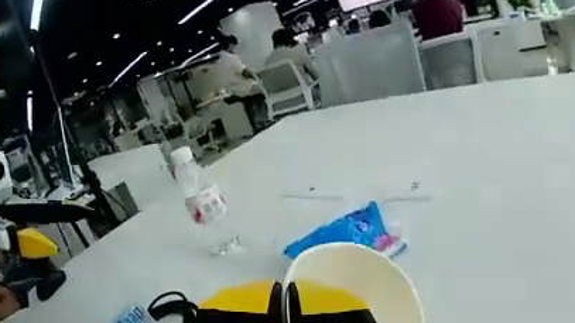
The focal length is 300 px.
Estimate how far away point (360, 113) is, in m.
0.775
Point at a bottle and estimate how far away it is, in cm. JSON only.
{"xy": [204, 202], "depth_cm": 44.6}
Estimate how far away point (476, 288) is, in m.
0.198
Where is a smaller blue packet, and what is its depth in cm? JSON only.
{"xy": [360, 227], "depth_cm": 33.5}
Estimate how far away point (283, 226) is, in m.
0.443
